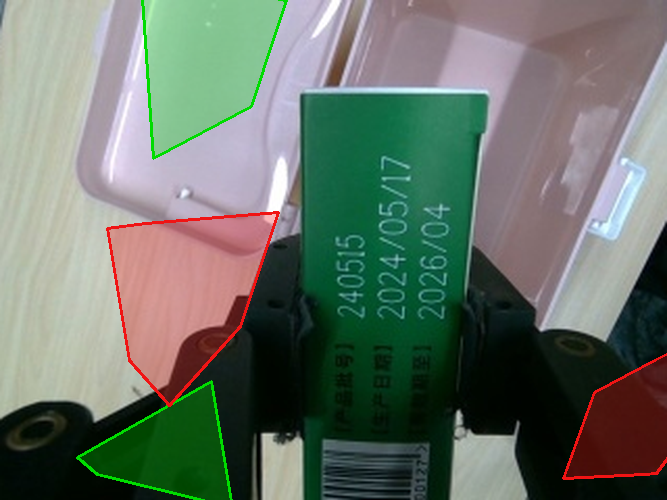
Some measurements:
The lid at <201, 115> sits 311 mm from the camera.
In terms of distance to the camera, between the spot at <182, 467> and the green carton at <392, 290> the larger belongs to the green carton at <392, 290>.
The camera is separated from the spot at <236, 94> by 305 mm.
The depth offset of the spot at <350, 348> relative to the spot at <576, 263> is -296 mm.
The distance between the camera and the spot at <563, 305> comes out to 387 mm.
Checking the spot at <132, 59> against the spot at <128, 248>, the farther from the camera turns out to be the spot at <128, 248>.
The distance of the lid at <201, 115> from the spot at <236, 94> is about 29 mm.
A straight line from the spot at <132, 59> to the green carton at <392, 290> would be 314 mm long.
